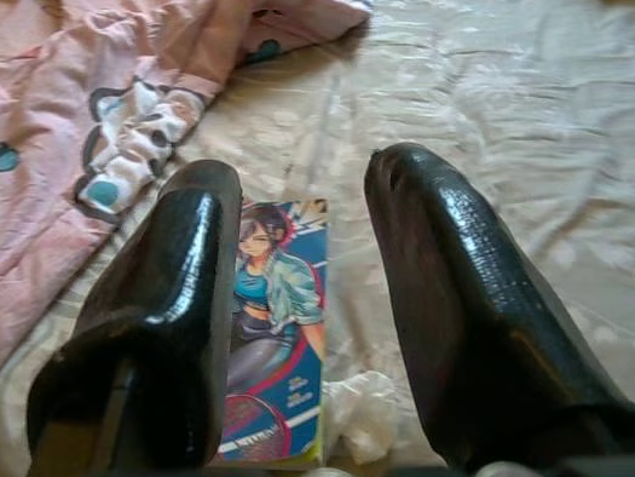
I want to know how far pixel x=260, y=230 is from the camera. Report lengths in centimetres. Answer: Approximately 39.8cm.
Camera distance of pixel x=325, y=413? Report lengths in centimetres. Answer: I'd estimate 29.3cm.
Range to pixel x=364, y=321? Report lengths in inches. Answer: I'd estimate 14.3in.
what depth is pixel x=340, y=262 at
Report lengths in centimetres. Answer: It's 40.1cm away.
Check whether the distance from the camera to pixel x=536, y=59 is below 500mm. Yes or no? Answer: no
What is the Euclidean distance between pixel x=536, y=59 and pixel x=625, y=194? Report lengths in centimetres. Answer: Somewhere around 28.5cm.
